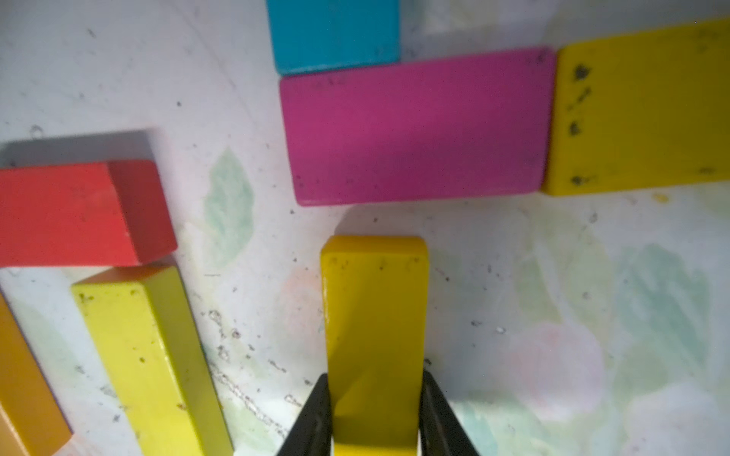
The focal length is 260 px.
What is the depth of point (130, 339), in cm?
8.9
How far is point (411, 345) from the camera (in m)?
0.072
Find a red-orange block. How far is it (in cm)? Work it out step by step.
Pixel: (84, 214)
Edge pixels: (87, 163), (88, 265)
Apparent size = sqrt((88 - 87)**2 + (265 - 163)**2) = 102 px
True size ~ 3.0 cm
Depth = focal length * true size / apparent size = 260 * 3.0 / 102 = 7.6 cm
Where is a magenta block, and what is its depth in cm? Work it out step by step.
Pixel: (437, 129)
Edge pixels: (288, 147), (550, 118)
Apparent size = sqrt((550 - 288)**2 + (147 - 118)**2) = 264 px
True size ~ 6.0 cm
Depth = focal length * true size / apparent size = 260 * 6.0 / 264 = 5.9 cm
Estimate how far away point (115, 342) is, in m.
0.090
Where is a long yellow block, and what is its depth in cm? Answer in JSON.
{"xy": [133, 303], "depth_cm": 8.4}
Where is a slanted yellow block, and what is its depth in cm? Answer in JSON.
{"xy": [373, 269], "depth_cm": 6.7}
